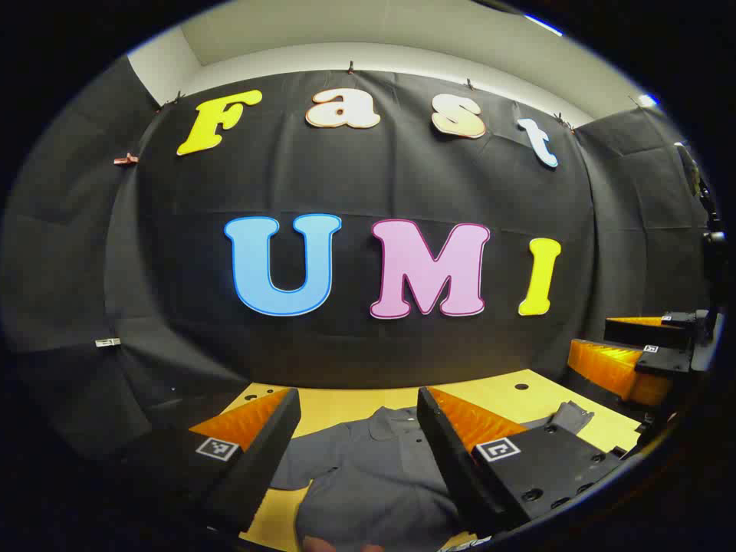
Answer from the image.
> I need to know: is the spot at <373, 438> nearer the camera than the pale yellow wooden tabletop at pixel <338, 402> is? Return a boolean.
True
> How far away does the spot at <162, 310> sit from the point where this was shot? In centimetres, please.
Somewhere near 61.5 cm.
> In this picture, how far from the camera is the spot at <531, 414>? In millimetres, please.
Maybe 507 mm.
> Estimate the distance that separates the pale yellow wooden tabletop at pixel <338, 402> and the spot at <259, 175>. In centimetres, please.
approx 83.1 cm
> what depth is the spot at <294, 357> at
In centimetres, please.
Roughly 71.4 cm from the viewpoint.
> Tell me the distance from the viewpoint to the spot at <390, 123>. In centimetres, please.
About 64.7 cm.
